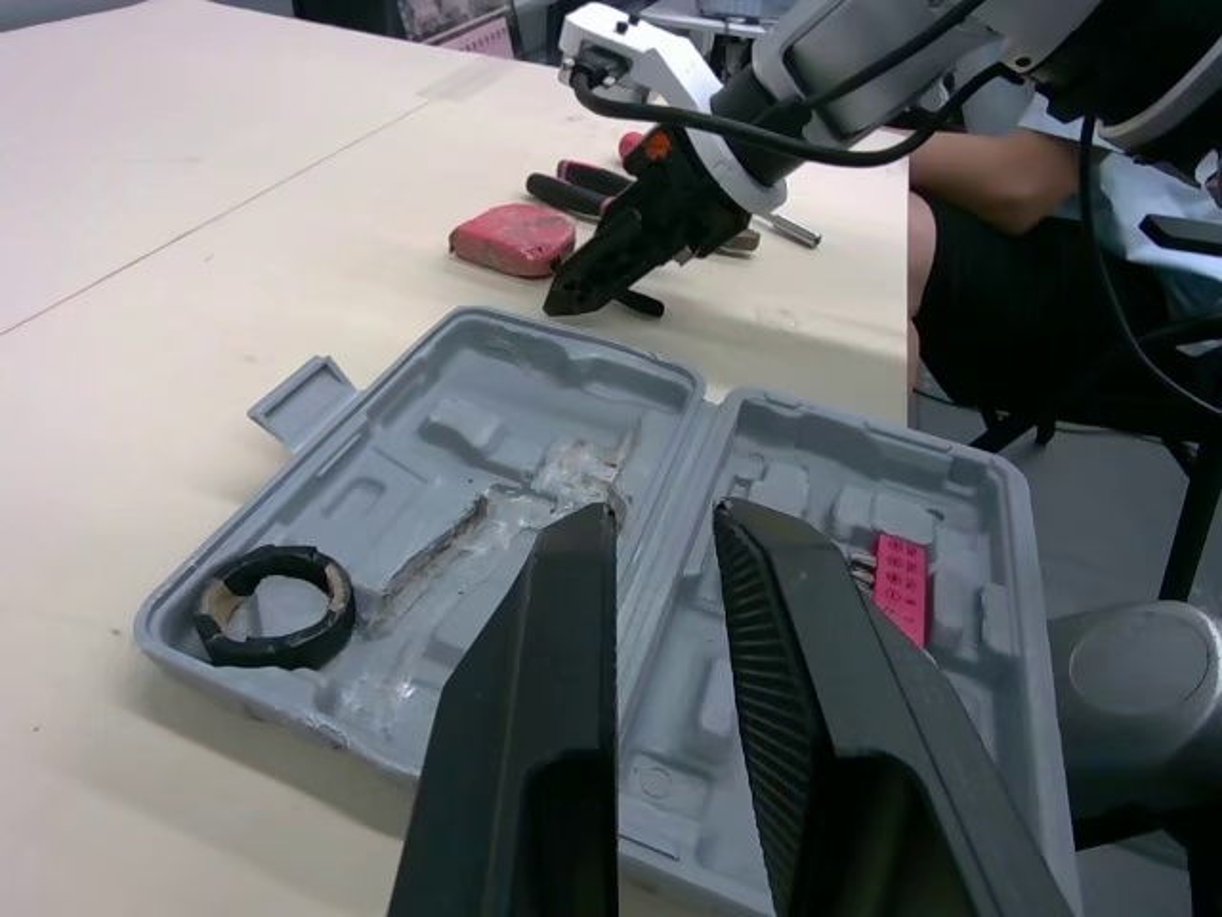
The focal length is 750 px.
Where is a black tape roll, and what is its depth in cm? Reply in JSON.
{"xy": [308, 648], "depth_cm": 20.6}
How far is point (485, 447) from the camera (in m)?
0.27
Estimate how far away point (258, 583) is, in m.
0.23
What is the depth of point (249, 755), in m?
0.20
